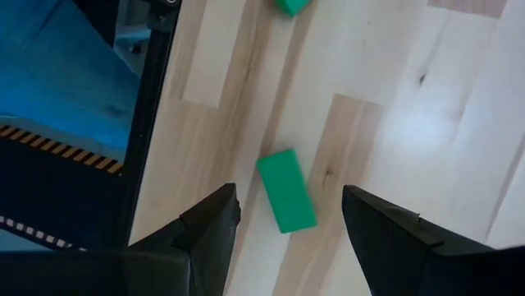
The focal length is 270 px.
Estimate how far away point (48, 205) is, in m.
1.31
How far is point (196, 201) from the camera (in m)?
0.23
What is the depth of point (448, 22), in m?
0.18
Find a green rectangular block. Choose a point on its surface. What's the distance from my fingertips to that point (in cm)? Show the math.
Where the fingertips would meet: pixel (291, 195), depth: about 10.9 cm
Green rectangular block: pixel (286, 191), depth: about 20.0 cm
Forward = object depth - fingertip depth = 20.0 - 10.9 = 9.1 cm
Right of the fingertips: about 0.5 cm
Down from the fingertips: about 1.2 cm
Total distance = sqrt(forward^2 + right^2 + down^2) = sqrt(9.1^2 + 0.5^2 + 1.2^2) = 9.2 cm
